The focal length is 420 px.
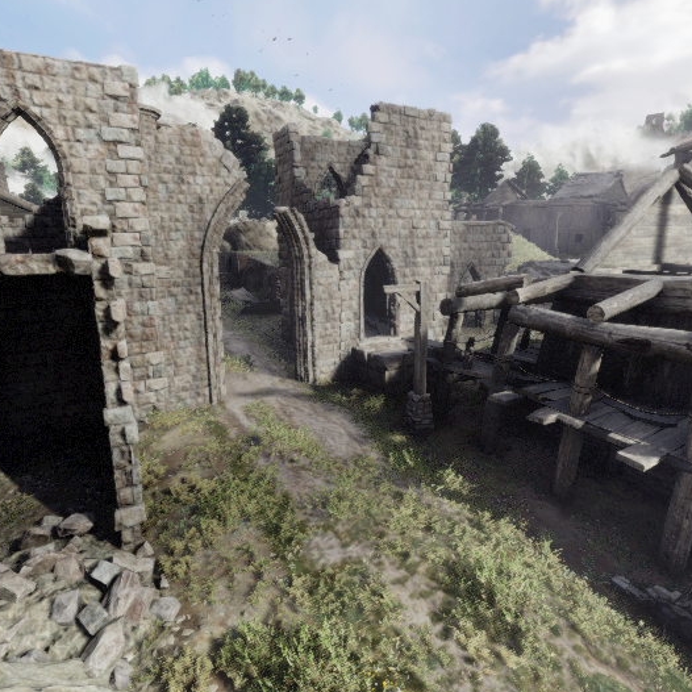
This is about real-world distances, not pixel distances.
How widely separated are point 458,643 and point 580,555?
12.3 feet

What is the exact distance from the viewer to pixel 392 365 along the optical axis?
1604 cm

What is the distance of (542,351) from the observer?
13437mm

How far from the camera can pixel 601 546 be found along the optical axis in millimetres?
9676

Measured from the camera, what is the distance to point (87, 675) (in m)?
6.15

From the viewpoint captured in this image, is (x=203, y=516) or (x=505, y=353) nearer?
(x=203, y=516)

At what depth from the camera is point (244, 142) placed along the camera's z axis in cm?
5604

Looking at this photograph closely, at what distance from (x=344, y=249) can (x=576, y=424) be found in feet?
33.4

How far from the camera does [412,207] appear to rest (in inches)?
715

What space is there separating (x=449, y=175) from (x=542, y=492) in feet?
44.9

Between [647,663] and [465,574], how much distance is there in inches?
110

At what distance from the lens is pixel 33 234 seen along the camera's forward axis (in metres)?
15.1

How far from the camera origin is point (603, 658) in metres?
7.20

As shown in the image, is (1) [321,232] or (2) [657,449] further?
(1) [321,232]

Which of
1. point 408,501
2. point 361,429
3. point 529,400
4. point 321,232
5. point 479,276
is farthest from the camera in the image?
point 479,276

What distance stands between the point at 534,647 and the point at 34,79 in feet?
54.3

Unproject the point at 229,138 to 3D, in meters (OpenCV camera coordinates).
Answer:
(-16.24, -28.84, 55.66)

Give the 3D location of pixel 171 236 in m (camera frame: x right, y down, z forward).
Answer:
(-5.68, -3.59, 13.09)

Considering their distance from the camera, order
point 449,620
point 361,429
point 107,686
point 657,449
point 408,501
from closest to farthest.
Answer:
point 107,686, point 449,620, point 657,449, point 408,501, point 361,429

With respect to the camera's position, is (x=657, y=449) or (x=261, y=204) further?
(x=261, y=204)

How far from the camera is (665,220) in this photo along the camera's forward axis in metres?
14.6

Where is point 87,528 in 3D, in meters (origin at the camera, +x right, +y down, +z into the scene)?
(-5.41, 3.78, 8.68)

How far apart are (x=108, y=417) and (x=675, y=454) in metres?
11.1
